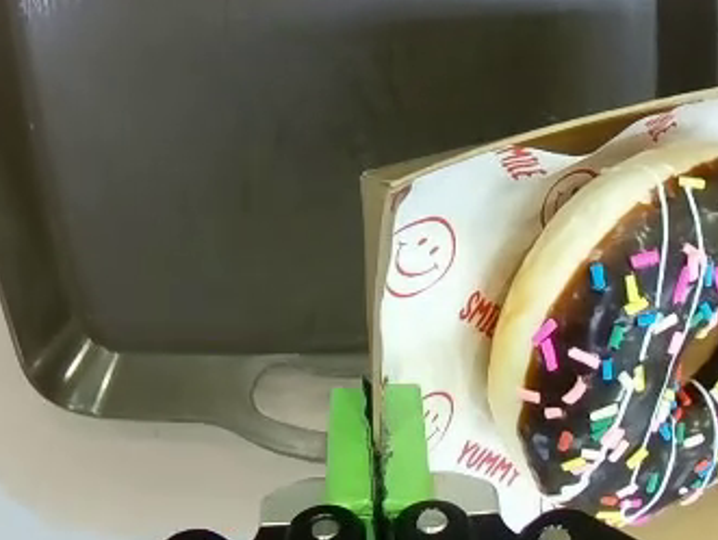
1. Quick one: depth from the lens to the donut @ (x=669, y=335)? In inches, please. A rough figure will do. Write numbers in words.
six inches
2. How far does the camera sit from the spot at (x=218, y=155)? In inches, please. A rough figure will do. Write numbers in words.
twelve inches
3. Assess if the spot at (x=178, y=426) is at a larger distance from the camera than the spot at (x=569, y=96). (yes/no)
yes
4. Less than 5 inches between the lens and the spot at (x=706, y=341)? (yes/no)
no
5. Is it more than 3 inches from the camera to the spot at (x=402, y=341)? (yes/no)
yes
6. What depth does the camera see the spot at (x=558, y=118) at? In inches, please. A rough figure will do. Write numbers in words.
eleven inches
